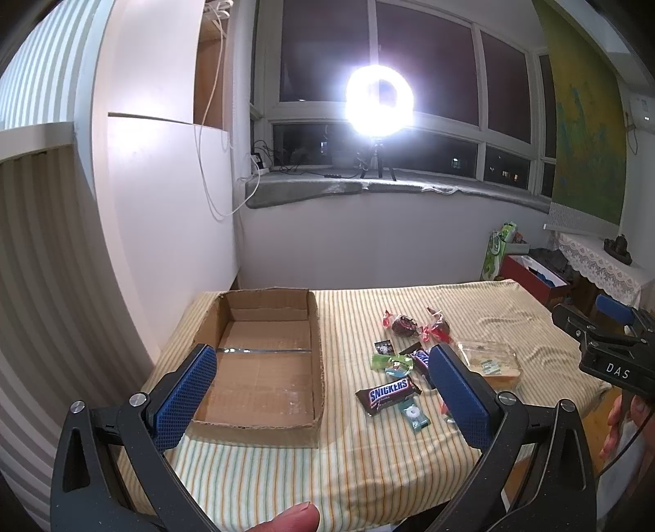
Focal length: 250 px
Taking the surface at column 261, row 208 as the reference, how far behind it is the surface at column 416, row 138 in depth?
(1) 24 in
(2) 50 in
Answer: 1
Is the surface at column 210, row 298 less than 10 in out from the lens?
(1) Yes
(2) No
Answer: 2
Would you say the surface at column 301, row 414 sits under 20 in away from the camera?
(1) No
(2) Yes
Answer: 2
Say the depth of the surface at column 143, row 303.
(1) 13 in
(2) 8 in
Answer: 1
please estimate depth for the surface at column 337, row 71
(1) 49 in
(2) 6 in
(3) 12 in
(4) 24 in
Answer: 1
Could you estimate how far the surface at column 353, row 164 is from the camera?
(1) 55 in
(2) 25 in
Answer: 1
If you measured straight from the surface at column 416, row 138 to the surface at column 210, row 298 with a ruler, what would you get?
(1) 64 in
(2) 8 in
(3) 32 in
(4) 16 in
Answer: 1
